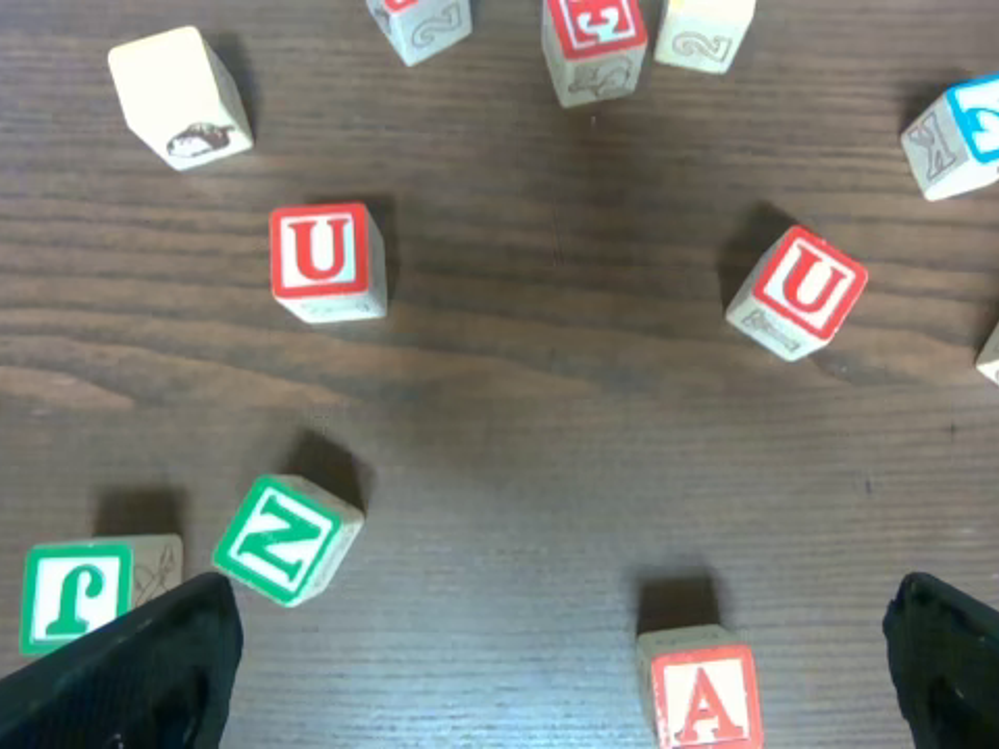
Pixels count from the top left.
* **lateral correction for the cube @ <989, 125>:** Right
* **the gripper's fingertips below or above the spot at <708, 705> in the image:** Above
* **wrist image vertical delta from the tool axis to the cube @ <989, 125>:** Up: 4.8 centimetres
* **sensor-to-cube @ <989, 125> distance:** 22.8 centimetres
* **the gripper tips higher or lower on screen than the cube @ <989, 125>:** Lower
